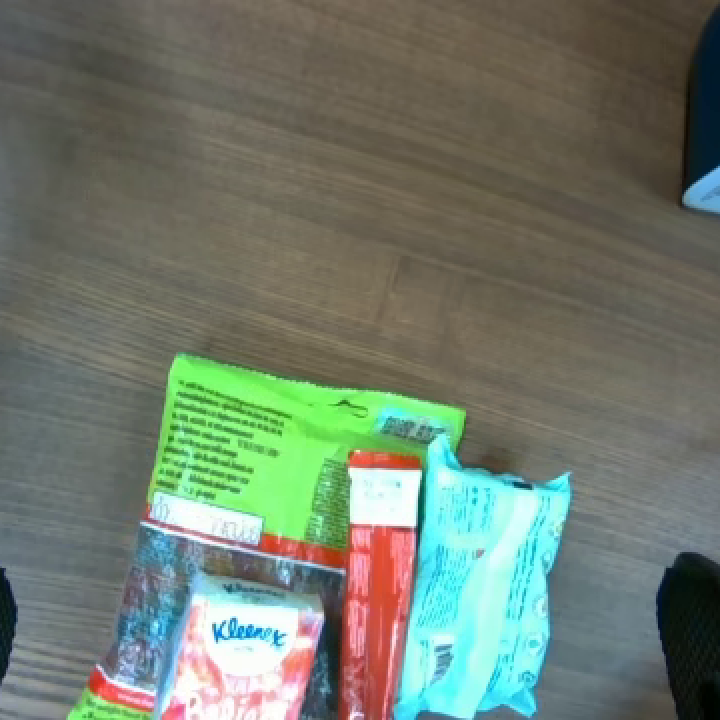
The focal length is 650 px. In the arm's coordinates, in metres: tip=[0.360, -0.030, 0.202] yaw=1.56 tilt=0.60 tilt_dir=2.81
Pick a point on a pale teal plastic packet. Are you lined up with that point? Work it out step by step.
Pale teal plastic packet: pixel (479, 641)
Spot straight below the gripper: (242, 485)
Offset right in the picture ≈ 0.108 m
Offset up in the picture ≈ -0.069 m
Picture right, in the arm's axes = (cos(yaw), sin(yaw)) = (cos(1.56), sin(1.56)) = (0.011, 1.000)
Picture up, in the arm's axes = (-sin(yaw), cos(yaw)) = (-1.000, 0.011)
Move = offset right * picture right + offset up * picture up = 0.108 * (0.011, 1.000) + (-0.069) * (-1.000, 0.011) = (0.070, 0.107) m
Goal = tip + move = (0.360, -0.030) + (0.070, 0.107) = (0.430, 0.077) m
Length of the move = sqrt(0.070^2 + 0.107^2) = 0.128 m
Lined up (within 0.02 m)? 0.128 >= 0.02, so no
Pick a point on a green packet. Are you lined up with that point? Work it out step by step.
Green packet: pixel (261, 431)
Spot straight below the gripper: (242, 485)
Offset right in the picture ≈ 0.008 m
Offset up in the picture ≈ 0.024 m
Picture right, in the arm's axes = (cos(yaw), sin(yaw)) = (cos(1.56), sin(1.56)) = (0.011, 1.000)
Picture up, in the arm's axes = (-sin(yaw), cos(yaw)) = (-1.000, 0.011)
Move = offset right * picture right + offset up * picture up = 0.008 * (0.011, 1.000) + 0.024 * (-1.000, 0.011) = (-0.024, 0.008) m
Goal = tip + move = (0.360, -0.030) + (-0.024, 0.008) = (0.336, -0.022) m
Length of the move = sqrt((-0.024)^2 + 0.008^2) = 0.025 m
Lined up (within 0.02 m)? 0.025 >= 0.02, so no
